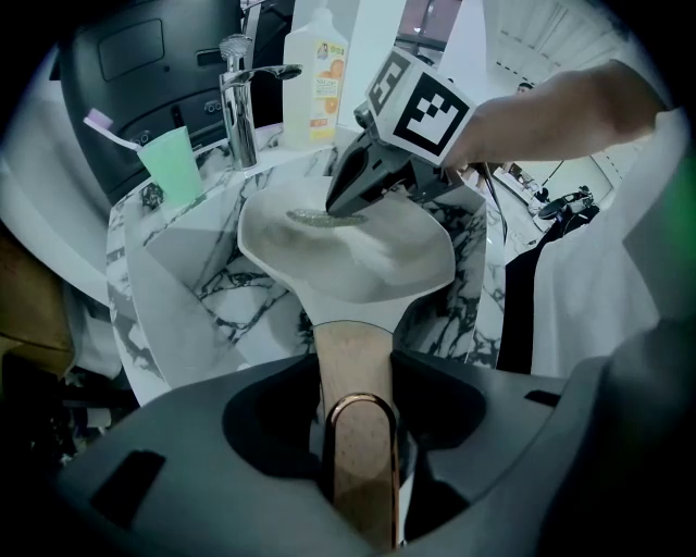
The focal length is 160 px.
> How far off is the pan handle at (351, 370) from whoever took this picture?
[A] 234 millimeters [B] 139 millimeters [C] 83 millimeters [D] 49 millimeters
C
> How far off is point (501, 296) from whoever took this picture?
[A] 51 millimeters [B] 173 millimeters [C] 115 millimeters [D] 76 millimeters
C
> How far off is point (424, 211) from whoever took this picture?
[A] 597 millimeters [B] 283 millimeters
B
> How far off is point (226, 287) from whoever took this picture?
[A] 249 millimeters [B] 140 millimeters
A
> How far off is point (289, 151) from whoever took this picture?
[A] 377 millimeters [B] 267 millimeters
B
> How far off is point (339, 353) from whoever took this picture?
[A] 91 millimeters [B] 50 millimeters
A
